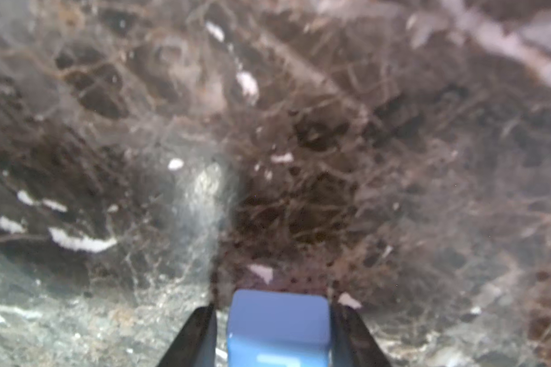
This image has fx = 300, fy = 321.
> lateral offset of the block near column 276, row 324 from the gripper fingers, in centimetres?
Right 0.1 centimeters
